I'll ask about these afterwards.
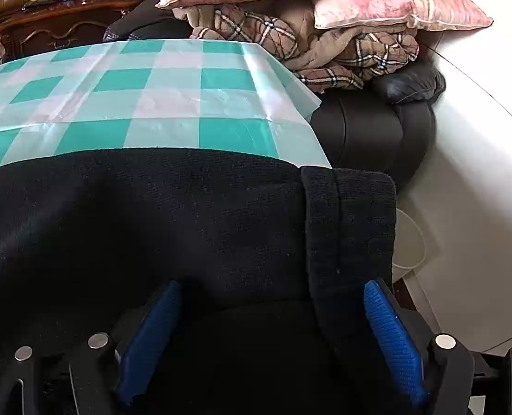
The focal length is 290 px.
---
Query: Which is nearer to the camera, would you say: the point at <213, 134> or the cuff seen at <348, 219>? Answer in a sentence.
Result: Between the point at <213, 134> and the cuff seen at <348, 219>, the one closer to the camera is the cuff seen at <348, 219>.
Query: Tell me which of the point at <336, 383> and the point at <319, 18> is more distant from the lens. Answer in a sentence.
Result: Of the point at <336, 383> and the point at <319, 18>, the one sitting further away is the point at <319, 18>.
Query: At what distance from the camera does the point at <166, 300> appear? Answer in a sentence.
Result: The depth of the point at <166, 300> is 95 mm.
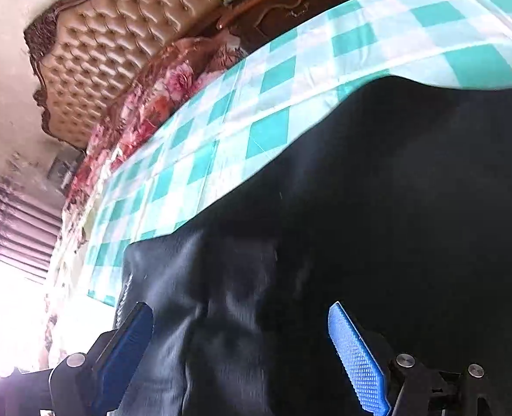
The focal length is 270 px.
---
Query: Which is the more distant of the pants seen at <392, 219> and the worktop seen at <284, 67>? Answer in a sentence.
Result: Of the pants seen at <392, 219> and the worktop seen at <284, 67>, the one farther from the camera is the worktop.
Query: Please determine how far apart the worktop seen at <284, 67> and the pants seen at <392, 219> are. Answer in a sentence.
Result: Going straight from the worktop seen at <284, 67> to the pants seen at <392, 219> covers 280 mm.
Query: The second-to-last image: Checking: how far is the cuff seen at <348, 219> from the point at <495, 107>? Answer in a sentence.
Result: The straight-line distance between the cuff seen at <348, 219> and the point at <495, 107> is 749 mm.
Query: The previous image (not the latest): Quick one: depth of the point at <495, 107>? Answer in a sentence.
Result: The camera is separated from the point at <495, 107> by 514 mm.
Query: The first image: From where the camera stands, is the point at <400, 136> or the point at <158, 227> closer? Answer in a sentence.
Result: Between the point at <400, 136> and the point at <158, 227>, the one that comes first in depth is the point at <158, 227>.
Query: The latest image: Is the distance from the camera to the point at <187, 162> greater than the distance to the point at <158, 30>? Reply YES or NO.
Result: NO
